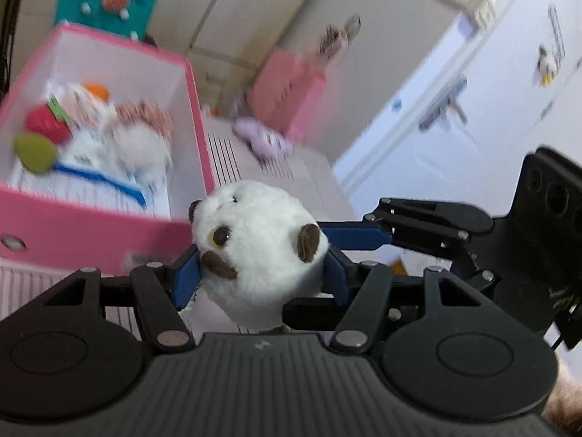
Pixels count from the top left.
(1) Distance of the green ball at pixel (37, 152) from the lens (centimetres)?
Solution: 25.5 centimetres
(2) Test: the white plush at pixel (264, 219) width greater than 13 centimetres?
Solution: no
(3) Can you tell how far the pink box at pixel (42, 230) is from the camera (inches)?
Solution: 7.1 inches
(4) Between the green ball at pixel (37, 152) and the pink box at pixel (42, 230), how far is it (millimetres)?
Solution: 124 millimetres
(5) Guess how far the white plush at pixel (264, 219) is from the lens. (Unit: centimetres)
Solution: 13.1 centimetres
